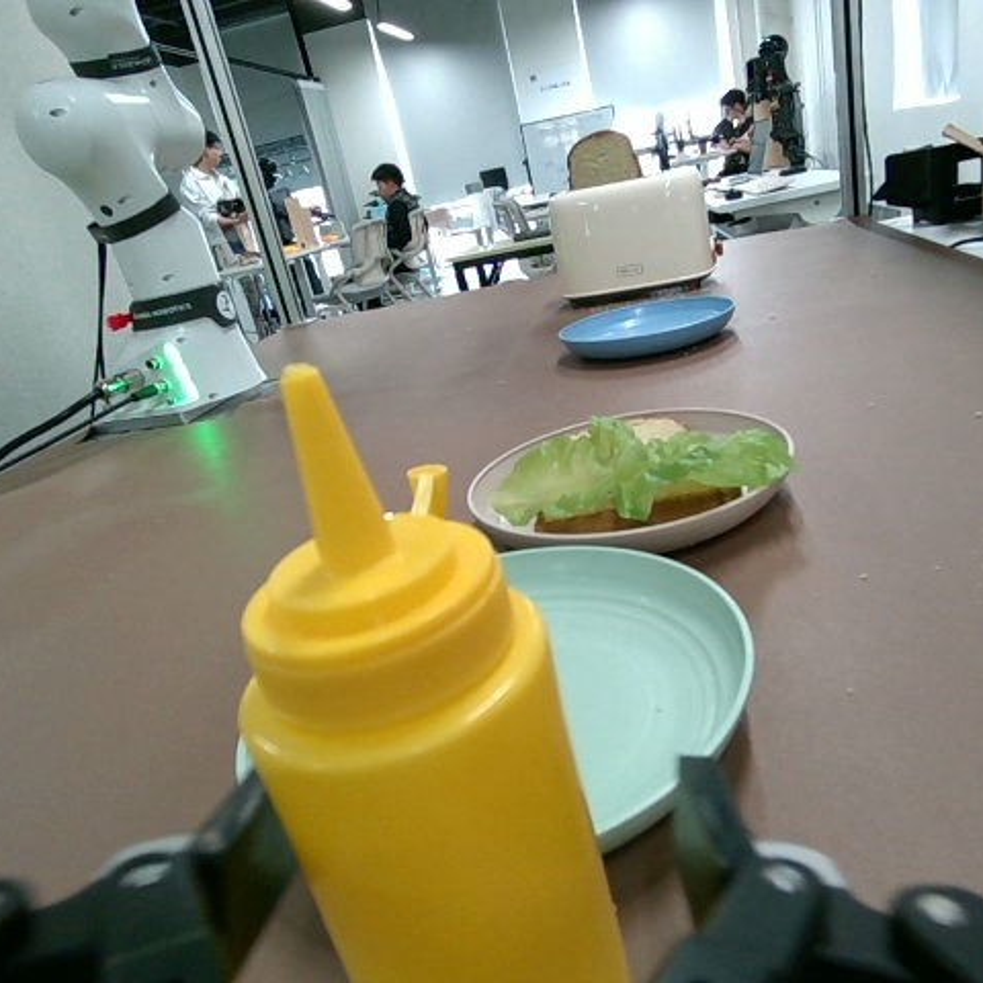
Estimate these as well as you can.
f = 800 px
**Question:** Judging sizes from this photo as if everything were the same distance away, would you underestimate or overestimate the size of the yellow mustard bottle at [404, 725] relative to the lettuce leaf at [605, 469]?
**Answer:** overestimate

**Question:** Suppose the gripper grabbed at its current spot and missed the lettuce leaf at [605, 469]; from the camera's view, was the lettuce leaf at [605, 469] to the left or right of the miss?
**Answer:** right

**Question:** If an ultrasonic sensor beside the lens pinged both, which echo would return last: the lettuce leaf at [605, 469] or the yellow mustard bottle at [404, 725]?
**Answer:** the lettuce leaf

**Question:** Which side edge of the image is the mint-green plate at [654, 660] not close to, right or left?
**Answer:** left

**Question:** If this photo were rotated a full 360 degrees, would the yellow mustard bottle at [404, 725] end up to the right or left of the lettuce leaf at [605, 469]?
**Answer:** left

**Question:** Is the mint-green plate at [654, 660] closer to the image's right edge than to its left edge?
**Answer:** yes

